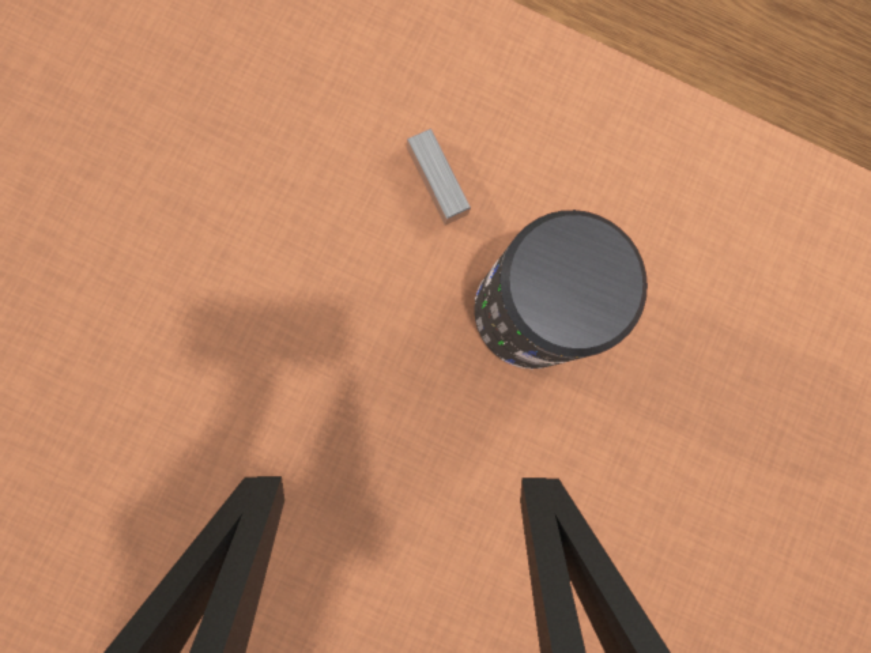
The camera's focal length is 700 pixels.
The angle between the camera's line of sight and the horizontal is 82 degrees.
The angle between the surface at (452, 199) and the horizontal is 0 degrees.
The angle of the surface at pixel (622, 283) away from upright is 90 degrees.
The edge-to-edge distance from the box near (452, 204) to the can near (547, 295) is 1.5 inches.
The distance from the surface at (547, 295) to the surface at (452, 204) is 4.8 inches.
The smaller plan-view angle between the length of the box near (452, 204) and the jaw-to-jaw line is 64 degrees.
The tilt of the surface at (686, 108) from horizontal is 0 degrees.
